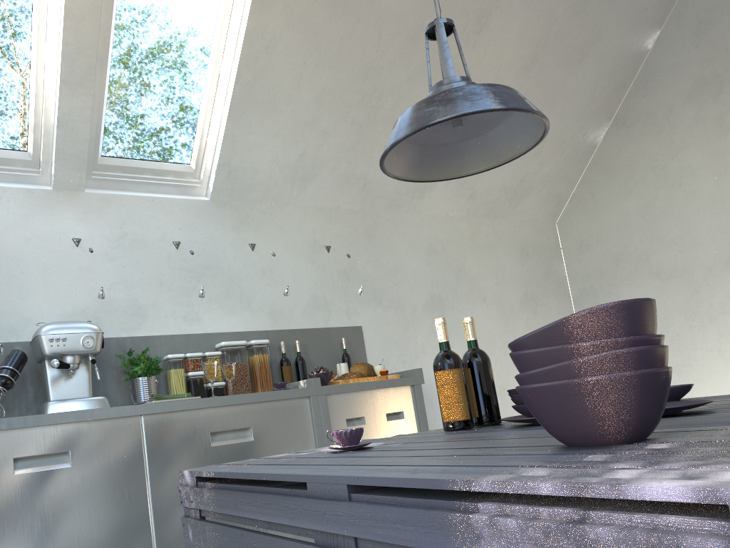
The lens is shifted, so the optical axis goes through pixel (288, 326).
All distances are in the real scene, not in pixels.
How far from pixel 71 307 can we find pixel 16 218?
0.57 metres

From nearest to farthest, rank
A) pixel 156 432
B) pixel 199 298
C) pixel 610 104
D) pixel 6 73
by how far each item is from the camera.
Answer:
pixel 156 432 < pixel 6 73 < pixel 199 298 < pixel 610 104

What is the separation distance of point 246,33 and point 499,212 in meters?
2.83

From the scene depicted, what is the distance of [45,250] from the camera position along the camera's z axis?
3.52m

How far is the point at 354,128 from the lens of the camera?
167 inches

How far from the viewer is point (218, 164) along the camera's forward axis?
3.96 metres

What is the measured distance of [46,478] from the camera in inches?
110

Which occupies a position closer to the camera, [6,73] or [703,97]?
[6,73]

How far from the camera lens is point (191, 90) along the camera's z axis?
3780mm

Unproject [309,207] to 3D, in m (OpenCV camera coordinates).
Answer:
(0.16, -0.86, 4.46)

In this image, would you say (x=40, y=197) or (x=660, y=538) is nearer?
(x=660, y=538)

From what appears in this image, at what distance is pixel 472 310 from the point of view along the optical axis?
5.05m

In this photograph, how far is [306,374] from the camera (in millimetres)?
4065

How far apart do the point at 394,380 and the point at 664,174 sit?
3010mm

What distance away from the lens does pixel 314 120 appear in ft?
13.3

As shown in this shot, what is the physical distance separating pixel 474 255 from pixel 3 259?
3587 mm

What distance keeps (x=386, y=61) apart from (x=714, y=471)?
3914 millimetres

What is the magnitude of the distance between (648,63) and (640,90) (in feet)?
0.67

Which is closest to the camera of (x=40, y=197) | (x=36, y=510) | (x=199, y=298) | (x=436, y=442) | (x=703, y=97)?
(x=436, y=442)

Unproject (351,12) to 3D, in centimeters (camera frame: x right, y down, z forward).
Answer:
(40, -188, 373)

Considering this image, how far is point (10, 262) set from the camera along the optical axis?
3416 millimetres

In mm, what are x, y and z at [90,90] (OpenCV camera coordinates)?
(-1055, -1280, 3370)
